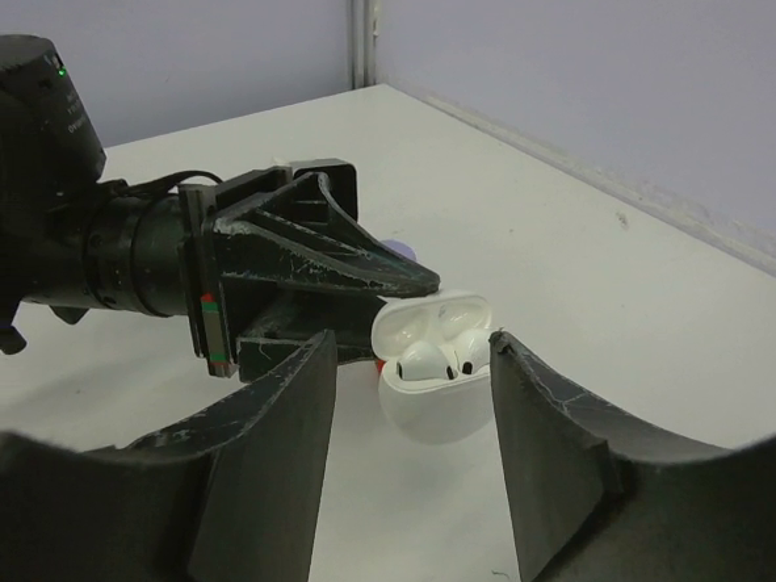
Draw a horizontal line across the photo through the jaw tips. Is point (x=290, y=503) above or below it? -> below
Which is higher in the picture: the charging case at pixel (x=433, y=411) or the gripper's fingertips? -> the gripper's fingertips
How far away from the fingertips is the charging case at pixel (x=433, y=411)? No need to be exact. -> 3 cm
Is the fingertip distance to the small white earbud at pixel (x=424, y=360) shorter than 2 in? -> yes
